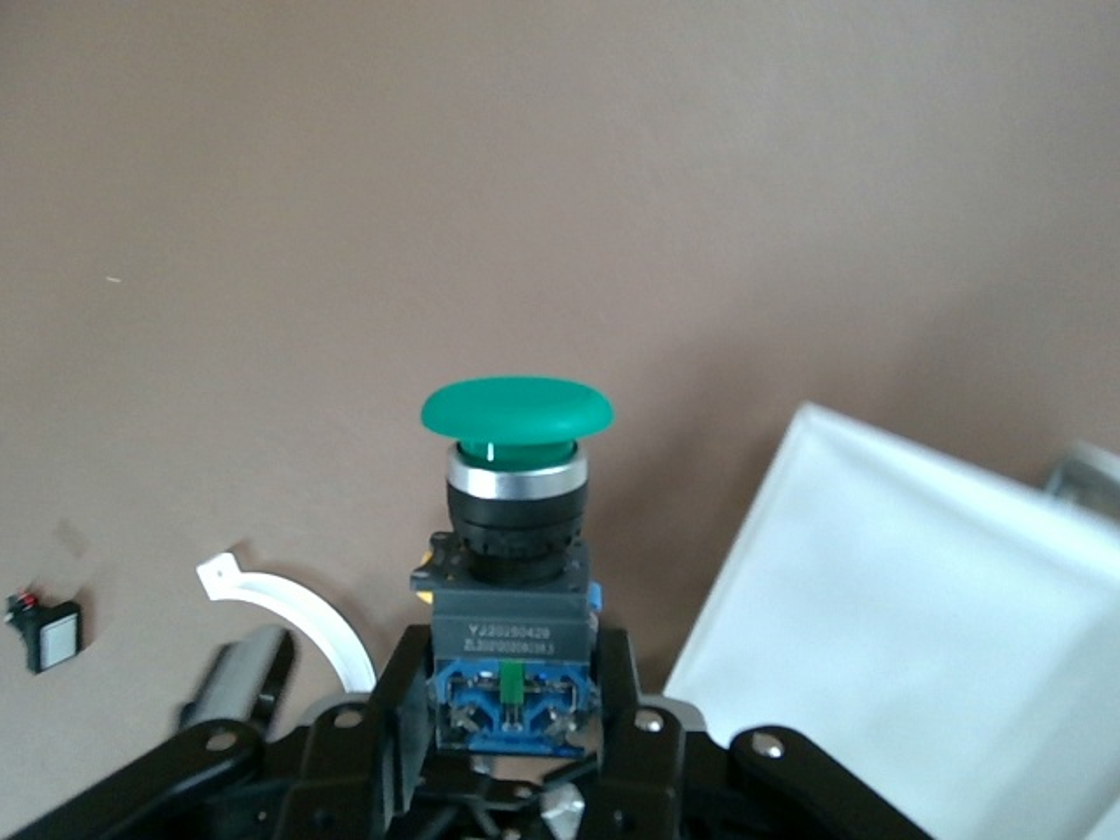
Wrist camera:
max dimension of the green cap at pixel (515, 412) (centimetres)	3.7
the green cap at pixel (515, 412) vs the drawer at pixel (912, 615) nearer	green cap
